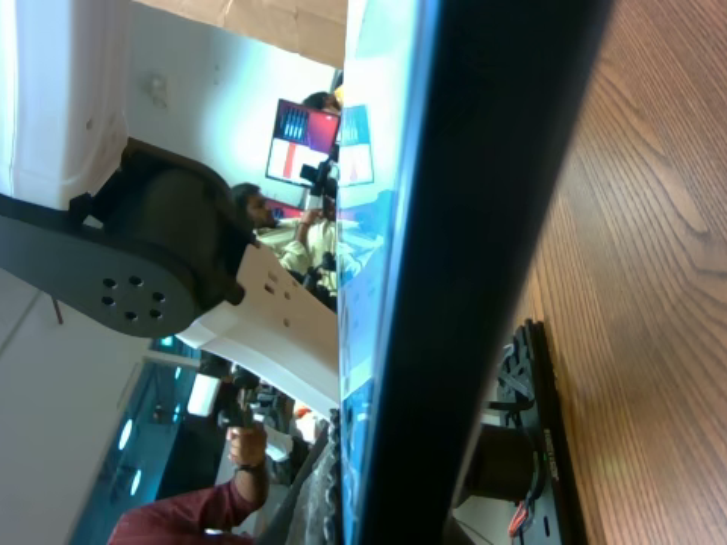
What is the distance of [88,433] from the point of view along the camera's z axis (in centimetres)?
396.8

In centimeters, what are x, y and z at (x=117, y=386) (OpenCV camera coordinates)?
(-209.3, 97.3, 423.6)

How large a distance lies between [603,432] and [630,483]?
0.154ft

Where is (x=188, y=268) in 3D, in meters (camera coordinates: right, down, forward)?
(-0.090, -0.002, 0.255)

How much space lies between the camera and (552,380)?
1.539ft

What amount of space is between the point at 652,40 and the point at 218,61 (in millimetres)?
3892

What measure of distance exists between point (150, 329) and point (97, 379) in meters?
4.508

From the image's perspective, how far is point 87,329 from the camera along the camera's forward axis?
4.245 metres

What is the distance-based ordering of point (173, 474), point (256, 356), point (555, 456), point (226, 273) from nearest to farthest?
point (226, 273)
point (256, 356)
point (555, 456)
point (173, 474)

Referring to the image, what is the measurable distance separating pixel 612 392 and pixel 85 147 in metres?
0.400

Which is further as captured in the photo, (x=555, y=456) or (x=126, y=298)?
(x=555, y=456)

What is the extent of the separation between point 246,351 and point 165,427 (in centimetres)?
458.1

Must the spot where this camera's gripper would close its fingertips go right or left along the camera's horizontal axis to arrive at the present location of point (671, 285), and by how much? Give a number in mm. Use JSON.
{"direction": "right", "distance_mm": 229}

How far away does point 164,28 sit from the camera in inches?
148.67

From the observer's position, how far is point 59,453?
3.800 m

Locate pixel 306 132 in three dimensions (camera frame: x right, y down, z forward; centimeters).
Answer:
(-27.4, -68.2, 239.6)

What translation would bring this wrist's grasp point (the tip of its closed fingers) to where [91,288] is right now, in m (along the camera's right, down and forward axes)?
(-0.141, -0.026, 0.159)

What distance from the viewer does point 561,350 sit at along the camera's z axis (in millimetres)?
475

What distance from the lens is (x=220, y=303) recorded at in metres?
0.279

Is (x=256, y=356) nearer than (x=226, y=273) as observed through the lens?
No

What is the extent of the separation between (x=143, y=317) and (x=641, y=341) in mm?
353

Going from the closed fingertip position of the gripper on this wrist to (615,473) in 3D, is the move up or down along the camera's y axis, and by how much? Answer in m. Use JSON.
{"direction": "down", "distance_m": 0.119}

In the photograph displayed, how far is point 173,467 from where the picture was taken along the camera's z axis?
413.2 cm

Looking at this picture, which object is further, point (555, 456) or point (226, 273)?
point (555, 456)

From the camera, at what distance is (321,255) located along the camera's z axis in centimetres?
198.6

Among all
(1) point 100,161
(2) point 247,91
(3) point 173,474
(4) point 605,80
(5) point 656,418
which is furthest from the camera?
(3) point 173,474

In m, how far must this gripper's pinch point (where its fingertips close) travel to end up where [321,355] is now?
0.235
